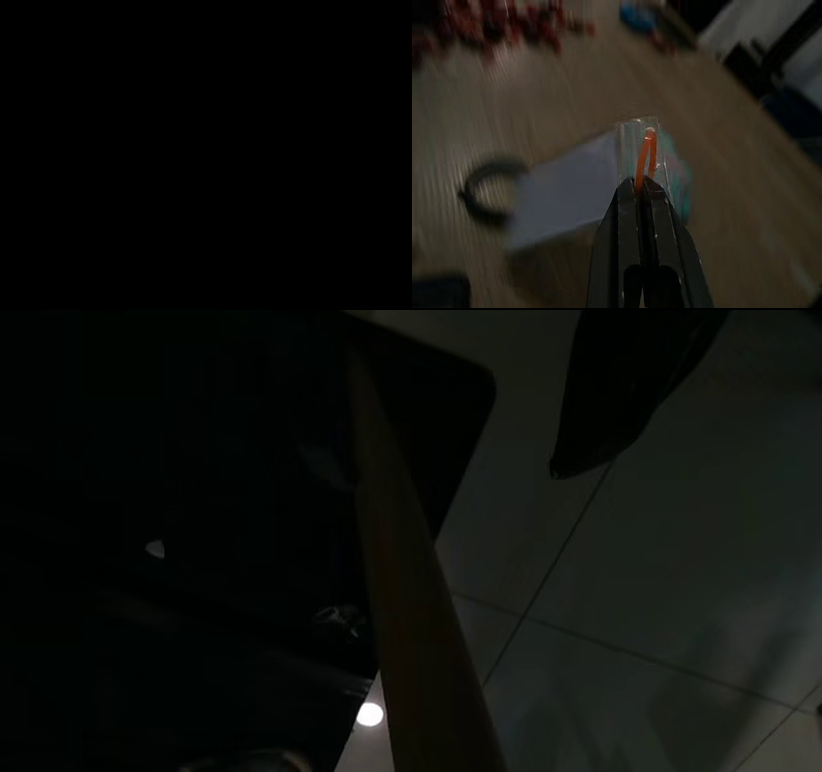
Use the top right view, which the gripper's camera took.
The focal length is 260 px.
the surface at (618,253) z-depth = 7.0 centimetres.
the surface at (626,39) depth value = 44.6 centimetres.
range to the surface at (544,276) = 17.5 centimetres.
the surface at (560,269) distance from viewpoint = 18.1 centimetres.
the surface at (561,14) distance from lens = 39.7 centimetres.
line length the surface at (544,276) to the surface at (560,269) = 1.2 centimetres.
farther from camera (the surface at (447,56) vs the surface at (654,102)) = The surface at (654,102).
